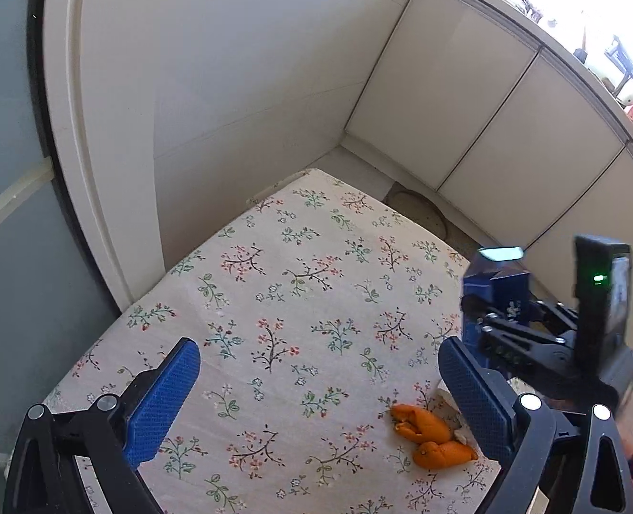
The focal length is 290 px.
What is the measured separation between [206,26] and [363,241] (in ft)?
1.193

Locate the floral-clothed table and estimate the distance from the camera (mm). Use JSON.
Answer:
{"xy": [273, 330], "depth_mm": 310}

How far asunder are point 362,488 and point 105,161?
1.202ft

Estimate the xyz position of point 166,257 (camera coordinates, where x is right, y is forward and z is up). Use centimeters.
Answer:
(-29.1, 52.2, 0.1)

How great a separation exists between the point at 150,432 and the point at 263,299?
263mm

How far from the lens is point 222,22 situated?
0.266 meters

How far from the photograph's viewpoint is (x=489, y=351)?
7.27 inches

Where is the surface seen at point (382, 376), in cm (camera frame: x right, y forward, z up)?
(7.7, 31.7, -13.9)

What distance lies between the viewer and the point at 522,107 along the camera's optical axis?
627 millimetres

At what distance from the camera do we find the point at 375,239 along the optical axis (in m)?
0.429

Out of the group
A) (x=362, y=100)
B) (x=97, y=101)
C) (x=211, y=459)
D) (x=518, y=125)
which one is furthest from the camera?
(x=362, y=100)

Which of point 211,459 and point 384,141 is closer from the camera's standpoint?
point 211,459

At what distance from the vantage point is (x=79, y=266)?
205 mm

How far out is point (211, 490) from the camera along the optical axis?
19.2cm

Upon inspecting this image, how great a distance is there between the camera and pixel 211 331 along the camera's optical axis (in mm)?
281

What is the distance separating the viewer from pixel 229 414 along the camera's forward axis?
9.55 inches

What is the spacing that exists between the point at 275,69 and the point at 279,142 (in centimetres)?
22.7

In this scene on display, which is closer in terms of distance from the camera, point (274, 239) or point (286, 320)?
point (286, 320)
